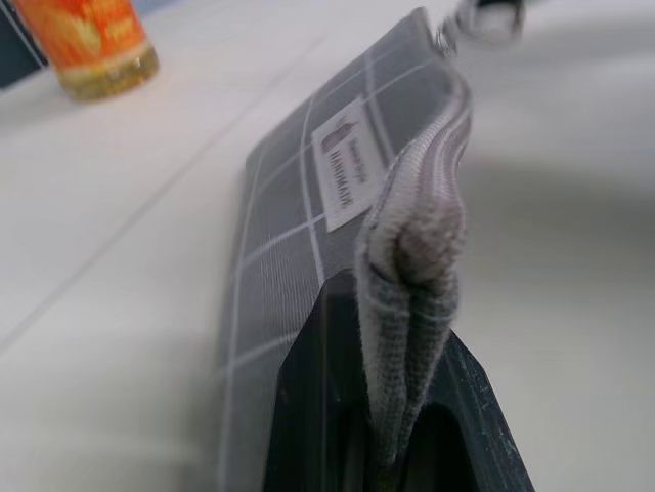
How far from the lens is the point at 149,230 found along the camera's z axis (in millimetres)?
216

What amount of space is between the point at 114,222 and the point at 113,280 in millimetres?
52

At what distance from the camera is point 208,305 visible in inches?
6.22

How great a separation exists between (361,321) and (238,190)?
17.9 cm

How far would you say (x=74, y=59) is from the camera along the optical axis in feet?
1.200

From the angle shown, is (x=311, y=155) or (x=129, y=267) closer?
(x=311, y=155)

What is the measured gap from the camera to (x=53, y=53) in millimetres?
363

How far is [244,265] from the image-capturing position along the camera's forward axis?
159 millimetres

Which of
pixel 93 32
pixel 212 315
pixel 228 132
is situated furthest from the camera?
pixel 93 32

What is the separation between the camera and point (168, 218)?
8.69 inches

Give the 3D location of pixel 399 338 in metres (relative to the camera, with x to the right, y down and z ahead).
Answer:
(0.010, 0.013, 0.057)

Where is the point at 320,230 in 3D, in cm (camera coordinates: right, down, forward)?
(-0.2, -0.6, 12.6)

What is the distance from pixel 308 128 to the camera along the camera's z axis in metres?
0.181

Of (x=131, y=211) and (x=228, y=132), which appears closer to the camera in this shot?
(x=131, y=211)

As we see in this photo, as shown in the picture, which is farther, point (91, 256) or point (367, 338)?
point (91, 256)

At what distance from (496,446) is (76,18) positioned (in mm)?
444

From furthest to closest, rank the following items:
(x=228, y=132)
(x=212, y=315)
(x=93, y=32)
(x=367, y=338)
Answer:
1. (x=93, y=32)
2. (x=228, y=132)
3. (x=212, y=315)
4. (x=367, y=338)

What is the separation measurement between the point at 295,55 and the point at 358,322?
0.371 meters

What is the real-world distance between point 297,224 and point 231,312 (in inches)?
1.56

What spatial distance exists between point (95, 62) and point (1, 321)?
286 millimetres

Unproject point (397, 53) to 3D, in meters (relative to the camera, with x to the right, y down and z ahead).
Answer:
(0.027, -0.075, 0.155)

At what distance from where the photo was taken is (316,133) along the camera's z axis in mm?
171

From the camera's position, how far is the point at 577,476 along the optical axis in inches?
3.69
